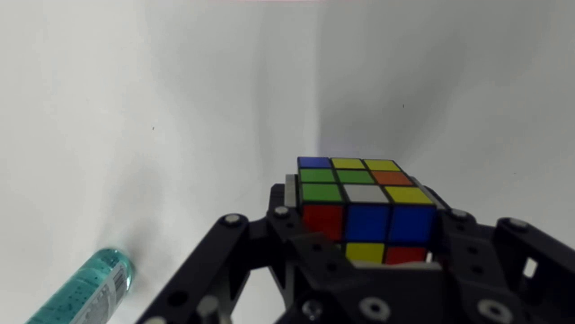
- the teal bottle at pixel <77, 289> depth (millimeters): 195
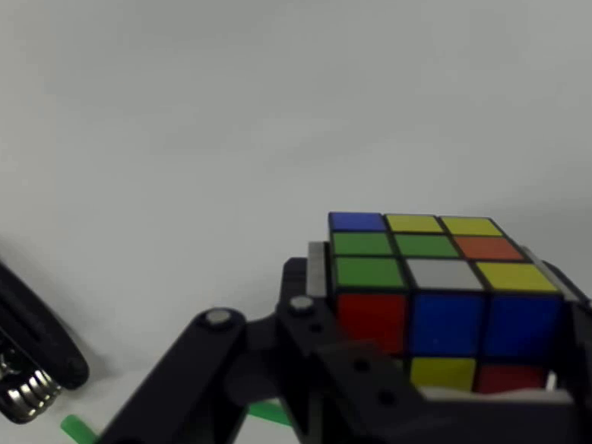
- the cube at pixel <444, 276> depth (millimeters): 130
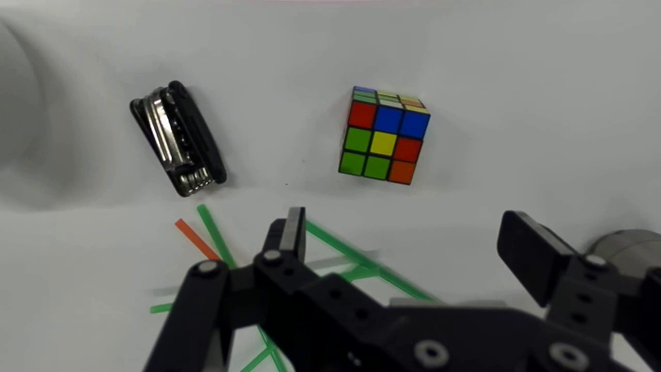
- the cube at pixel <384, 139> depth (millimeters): 242
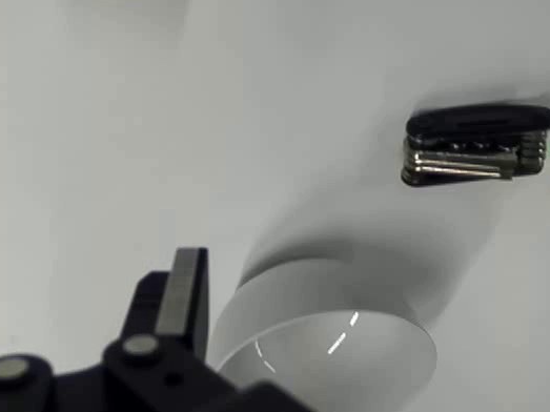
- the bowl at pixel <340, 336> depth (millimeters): 535
